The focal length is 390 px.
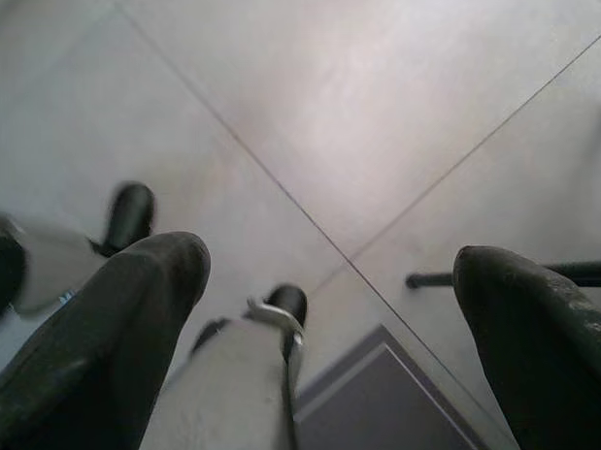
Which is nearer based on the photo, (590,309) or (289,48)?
(590,309)

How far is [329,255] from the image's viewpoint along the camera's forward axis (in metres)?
0.619

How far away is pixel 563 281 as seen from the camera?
0.071 meters

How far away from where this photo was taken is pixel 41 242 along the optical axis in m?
0.354

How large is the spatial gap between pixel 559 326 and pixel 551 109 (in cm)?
68.1

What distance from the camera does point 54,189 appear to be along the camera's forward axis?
0.623 m

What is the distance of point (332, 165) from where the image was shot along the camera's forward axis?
2.014 feet

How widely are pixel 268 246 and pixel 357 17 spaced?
1.252ft

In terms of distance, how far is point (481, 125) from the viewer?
0.612 meters

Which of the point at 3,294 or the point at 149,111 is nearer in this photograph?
the point at 3,294

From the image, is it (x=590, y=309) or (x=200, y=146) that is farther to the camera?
(x=200, y=146)

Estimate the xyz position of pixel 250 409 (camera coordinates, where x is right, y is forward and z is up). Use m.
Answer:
(-0.020, 0.157, -0.074)

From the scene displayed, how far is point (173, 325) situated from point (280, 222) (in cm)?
53.6

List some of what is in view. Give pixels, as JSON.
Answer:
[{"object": "thin black chair leg", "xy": [436, 280]}, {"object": "dark grey mat", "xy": [379, 401]}]

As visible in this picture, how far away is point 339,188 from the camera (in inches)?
24.22

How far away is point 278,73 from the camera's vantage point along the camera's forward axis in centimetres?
60.7

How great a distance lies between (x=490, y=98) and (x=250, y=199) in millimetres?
407

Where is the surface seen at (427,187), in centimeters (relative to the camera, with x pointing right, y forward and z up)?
(19.9, 61.4, 5.8)
